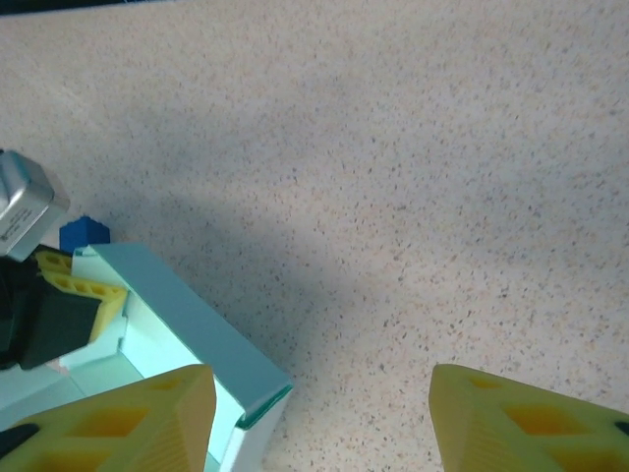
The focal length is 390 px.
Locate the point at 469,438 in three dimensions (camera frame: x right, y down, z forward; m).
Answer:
(0.029, 0.037, 0.071)

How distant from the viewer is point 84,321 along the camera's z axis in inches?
9.38

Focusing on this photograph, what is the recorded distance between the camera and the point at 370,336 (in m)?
0.292

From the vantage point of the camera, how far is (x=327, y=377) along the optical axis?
28.9cm

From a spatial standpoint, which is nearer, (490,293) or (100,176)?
(490,293)

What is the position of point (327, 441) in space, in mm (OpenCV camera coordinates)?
(8, 143, 273)

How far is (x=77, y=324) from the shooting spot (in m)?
0.236

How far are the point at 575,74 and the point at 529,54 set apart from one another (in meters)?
0.043

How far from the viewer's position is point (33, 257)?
234 mm

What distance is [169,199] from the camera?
0.393 m

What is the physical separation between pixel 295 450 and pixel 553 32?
41.6 centimetres

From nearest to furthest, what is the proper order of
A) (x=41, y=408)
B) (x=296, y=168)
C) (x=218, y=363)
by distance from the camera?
(x=218, y=363)
(x=41, y=408)
(x=296, y=168)

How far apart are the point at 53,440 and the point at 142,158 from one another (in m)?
0.412

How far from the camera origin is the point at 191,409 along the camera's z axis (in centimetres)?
7.9

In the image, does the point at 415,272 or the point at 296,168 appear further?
the point at 296,168

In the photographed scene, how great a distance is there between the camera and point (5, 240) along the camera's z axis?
188mm

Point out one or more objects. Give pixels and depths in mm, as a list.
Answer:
- small dark blue cube (82, 234): 367 mm

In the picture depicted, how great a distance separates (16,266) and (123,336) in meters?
0.094
